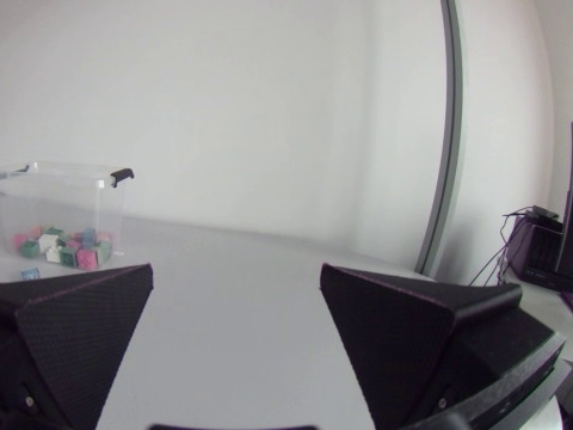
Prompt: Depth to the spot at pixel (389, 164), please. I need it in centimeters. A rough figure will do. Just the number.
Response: 85

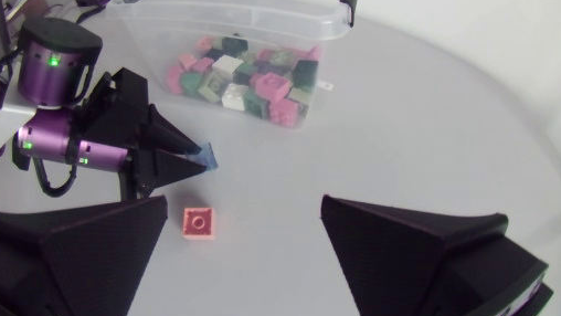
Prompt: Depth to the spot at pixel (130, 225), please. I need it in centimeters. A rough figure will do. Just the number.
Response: 7

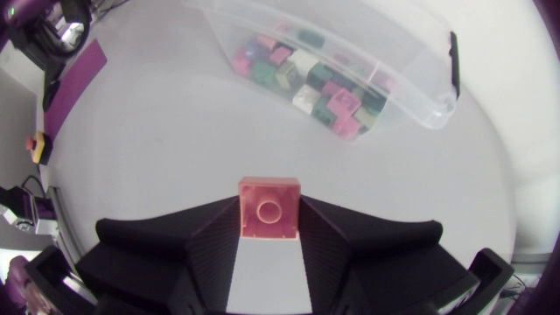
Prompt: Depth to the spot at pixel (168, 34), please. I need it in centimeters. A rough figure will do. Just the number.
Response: 36

